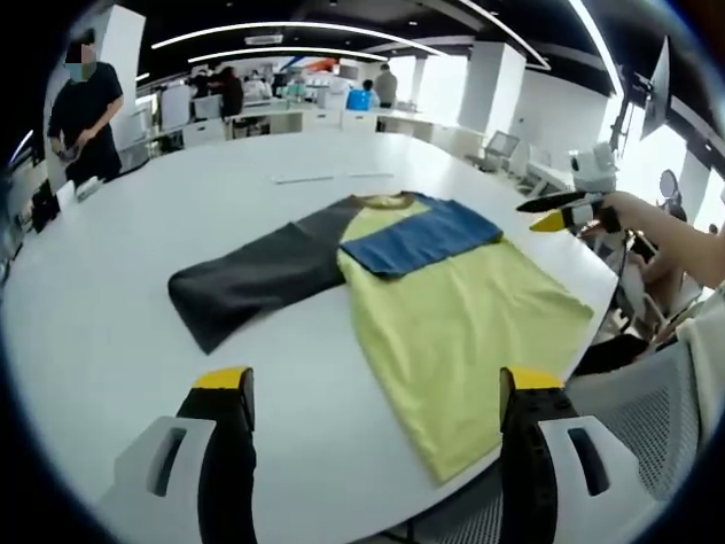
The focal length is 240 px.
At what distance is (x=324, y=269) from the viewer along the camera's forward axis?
0.881ft

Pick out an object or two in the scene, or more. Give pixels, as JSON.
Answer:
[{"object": "table", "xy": [101, 307]}]

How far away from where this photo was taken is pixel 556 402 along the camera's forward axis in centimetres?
6.2

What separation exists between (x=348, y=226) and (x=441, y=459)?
29.8 centimetres

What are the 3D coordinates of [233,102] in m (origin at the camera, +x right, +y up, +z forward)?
(-1.197, 1.519, 1.586)

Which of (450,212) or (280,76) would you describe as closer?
(450,212)

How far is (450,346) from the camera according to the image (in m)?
0.209

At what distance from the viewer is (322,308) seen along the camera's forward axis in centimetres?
23.9

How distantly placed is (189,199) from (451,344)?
540 mm

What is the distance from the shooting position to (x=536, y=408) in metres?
0.064

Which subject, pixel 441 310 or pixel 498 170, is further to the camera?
pixel 498 170

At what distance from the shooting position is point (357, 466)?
0.131 metres

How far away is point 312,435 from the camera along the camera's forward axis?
0.480 feet

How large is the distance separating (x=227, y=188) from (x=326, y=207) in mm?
237

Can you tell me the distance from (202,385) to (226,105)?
2446mm

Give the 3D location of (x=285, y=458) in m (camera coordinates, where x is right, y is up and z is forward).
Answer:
(-0.057, -0.133, 0.130)

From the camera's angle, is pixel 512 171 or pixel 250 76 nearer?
pixel 512 171

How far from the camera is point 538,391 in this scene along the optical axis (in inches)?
2.82
